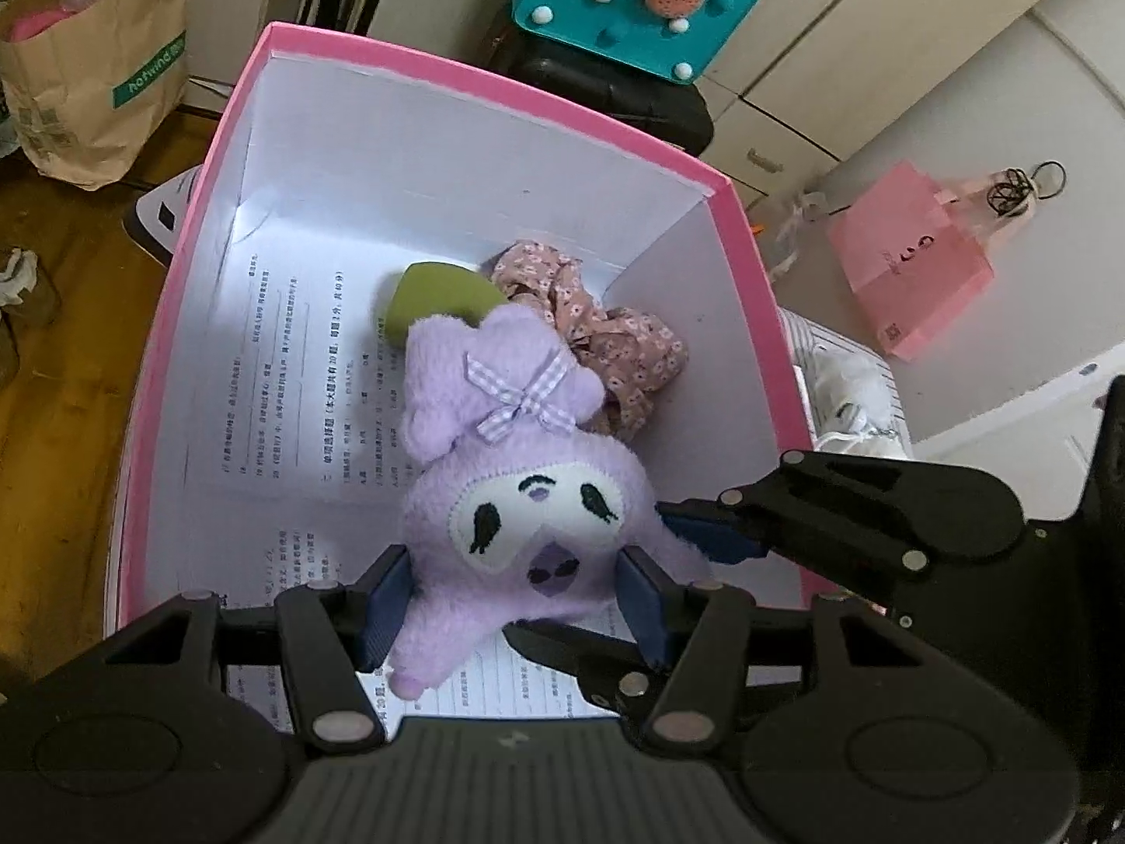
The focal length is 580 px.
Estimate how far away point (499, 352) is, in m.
0.17
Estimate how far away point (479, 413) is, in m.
0.17
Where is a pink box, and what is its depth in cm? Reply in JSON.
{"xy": [486, 81], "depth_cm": 18.3}
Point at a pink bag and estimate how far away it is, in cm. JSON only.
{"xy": [907, 256], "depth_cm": 83.7}
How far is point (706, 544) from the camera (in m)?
0.17
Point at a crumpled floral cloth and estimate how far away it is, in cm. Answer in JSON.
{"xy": [621, 333], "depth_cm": 24.5}
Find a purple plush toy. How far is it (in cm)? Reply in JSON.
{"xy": [527, 489], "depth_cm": 15.6}
